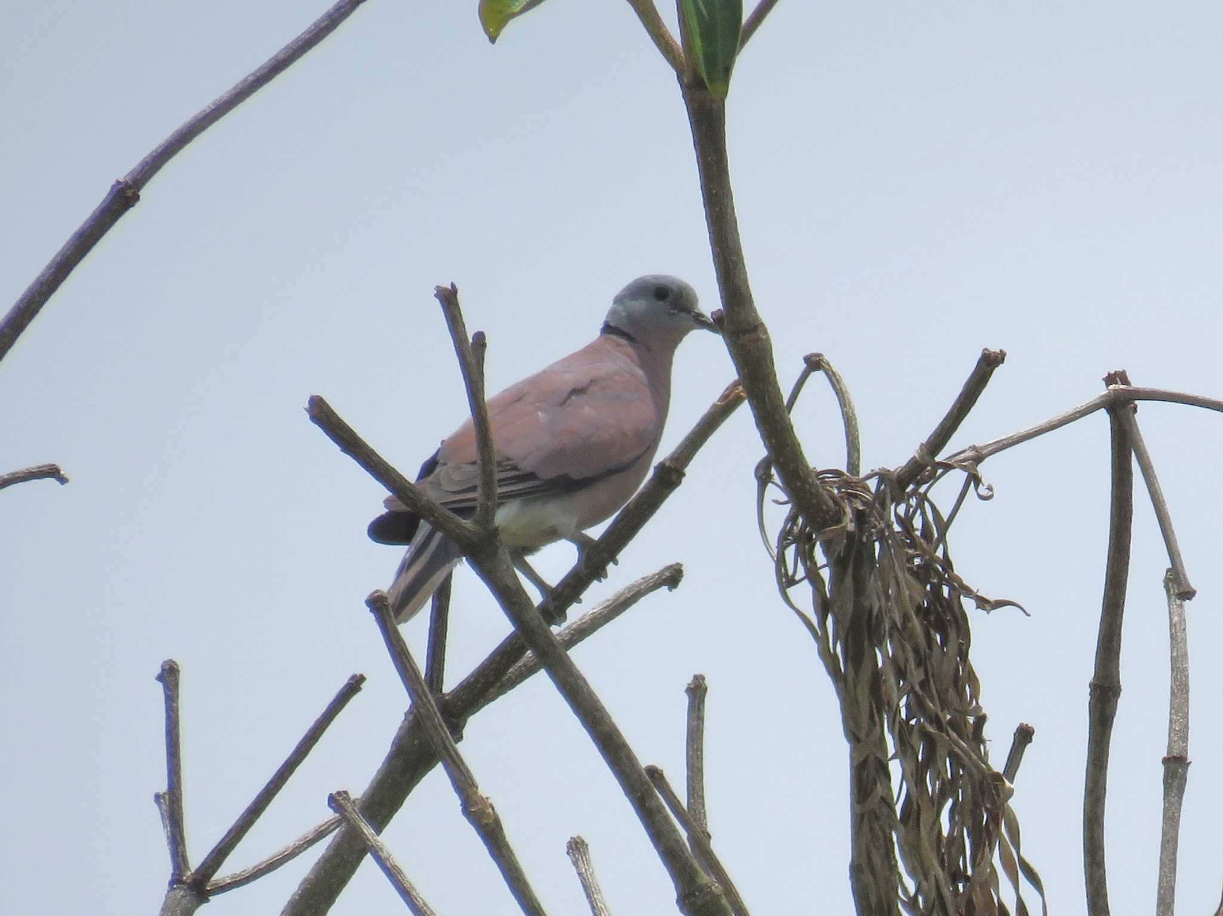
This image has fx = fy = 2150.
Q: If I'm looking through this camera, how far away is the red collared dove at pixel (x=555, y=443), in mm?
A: 950
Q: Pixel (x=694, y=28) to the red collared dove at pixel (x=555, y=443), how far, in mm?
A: 462
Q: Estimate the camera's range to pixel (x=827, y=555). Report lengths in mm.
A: 552
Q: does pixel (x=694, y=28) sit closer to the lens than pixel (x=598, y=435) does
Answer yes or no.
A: yes
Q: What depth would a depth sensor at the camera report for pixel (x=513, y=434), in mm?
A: 954
